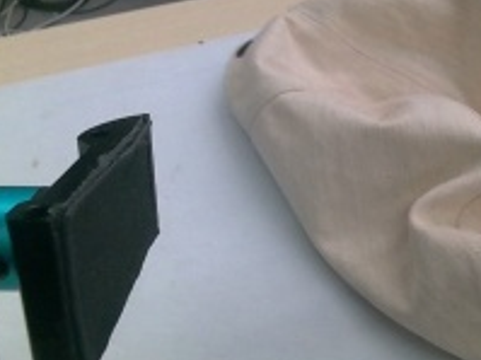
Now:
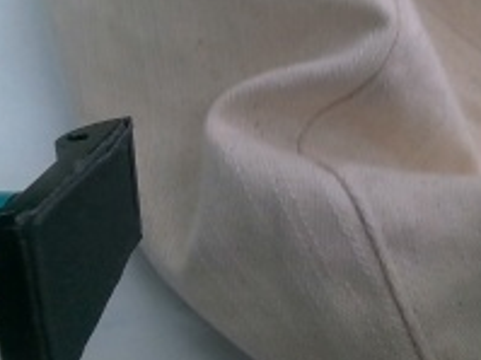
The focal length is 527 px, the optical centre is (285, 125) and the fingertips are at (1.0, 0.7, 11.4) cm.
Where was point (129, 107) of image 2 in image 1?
[346, 223]
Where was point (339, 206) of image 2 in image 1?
out of view
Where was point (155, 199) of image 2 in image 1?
[378, 273]
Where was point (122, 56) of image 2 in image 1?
[342, 193]
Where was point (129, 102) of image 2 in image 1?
[347, 220]
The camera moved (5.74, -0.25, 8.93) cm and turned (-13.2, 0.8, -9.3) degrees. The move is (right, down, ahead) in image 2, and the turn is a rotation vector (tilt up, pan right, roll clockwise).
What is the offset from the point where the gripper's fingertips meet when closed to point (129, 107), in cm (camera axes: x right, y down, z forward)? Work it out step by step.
In image 1: (346, 223)
Lens distortion: small
Corrected for the turn = (346, 223) rotated by (13.2, -0.8, 9.3) degrees = (331, 109)
Shift in x = 331 − 129 = 202 px
Pixels from centre = 331 − 285 = 46 px
Depth = (focal length × move right − pixels from centre × move ahead) / shift = (527 × 5.74 − 46 × 8.93) / 202 = (3024.98 − 410.78) / 202 = 2614.2 / 202 = 12.9 cm
Right of the camera = (x − centre x) × depth / focal length = (129 − 285) × 12.9 / 527 = -3.8 cm
Down from the camera = (y − centre y) × depth / focal length = (107 − 125) × 12.9 / 527 = -0.4 cm
From the fingertips = (right, down, depth) − fingertips = (-3.8, -0.4, 12.9) − (1.0, 0.7, 11.4) = (-4.8, -1.1, 1.5) cm
Between the fingers? no
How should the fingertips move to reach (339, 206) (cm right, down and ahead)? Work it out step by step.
In image 1: out of view, so can't triangulate
Estimated depth ≈ 9.7 cm
Right of the camera = (x − centre x) × depth / focal length = (339 − 285) × 9.7 / 527 = 1.0 cm
Down from the camera = (y − centre y) × depth / focal length = (206 − 125) × 9.7 / 527 = 1.5 cm
From the fingertips = (right, down, depth) − fingertips = (1.0, 1.5, 9.7) − (1.0, 0.7, 11.4) = (0.0, 0.8, -1.7) cm
Between the fingers? yes
